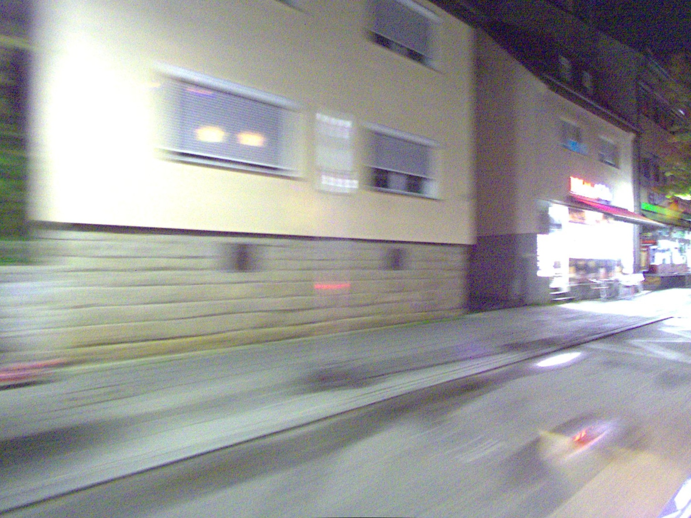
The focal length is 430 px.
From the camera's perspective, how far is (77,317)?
5688 millimetres

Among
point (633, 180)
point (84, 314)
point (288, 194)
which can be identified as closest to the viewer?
point (84, 314)

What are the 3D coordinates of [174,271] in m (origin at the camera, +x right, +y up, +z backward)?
(-2.52, -0.18, -6.45)

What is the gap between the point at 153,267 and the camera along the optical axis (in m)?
6.27

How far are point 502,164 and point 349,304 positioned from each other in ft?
28.2

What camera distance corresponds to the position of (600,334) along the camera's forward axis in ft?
26.1

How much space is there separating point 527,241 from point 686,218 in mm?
16014

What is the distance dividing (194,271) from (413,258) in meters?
4.76

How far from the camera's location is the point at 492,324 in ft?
29.2

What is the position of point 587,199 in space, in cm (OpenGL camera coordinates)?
(826, 197, -1421)

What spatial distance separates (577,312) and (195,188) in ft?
31.3

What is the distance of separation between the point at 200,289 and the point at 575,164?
525 inches

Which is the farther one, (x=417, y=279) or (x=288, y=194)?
(x=417, y=279)

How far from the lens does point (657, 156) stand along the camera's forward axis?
20651 mm

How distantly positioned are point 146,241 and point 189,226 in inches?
24.4

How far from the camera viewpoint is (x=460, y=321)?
933 cm

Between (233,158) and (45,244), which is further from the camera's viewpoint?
(233,158)

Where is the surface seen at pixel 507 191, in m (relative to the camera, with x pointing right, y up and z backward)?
(5.36, 2.15, -13.92)

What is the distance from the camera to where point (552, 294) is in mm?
13368

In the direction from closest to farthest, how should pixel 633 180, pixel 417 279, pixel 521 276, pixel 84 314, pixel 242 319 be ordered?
pixel 84 314
pixel 242 319
pixel 417 279
pixel 521 276
pixel 633 180

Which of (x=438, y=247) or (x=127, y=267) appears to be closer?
(x=127, y=267)

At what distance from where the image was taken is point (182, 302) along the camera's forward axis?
6.50 m

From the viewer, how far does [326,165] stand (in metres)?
8.02
